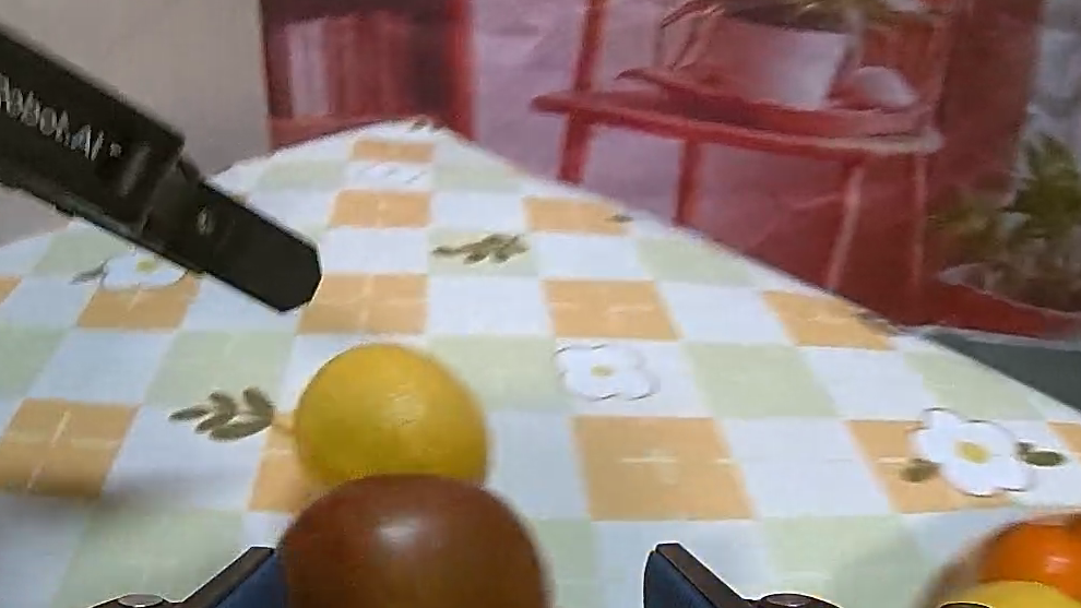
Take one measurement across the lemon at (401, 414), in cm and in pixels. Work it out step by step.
Physical size ≈ 5.7 cm
Opposite edges: (291, 418), (482, 412)
Apparent size = sqrt((482 - 291)^2 + (418 - 412)^2) = 191 px
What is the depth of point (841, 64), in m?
0.75
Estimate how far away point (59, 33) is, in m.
1.04
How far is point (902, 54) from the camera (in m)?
0.73
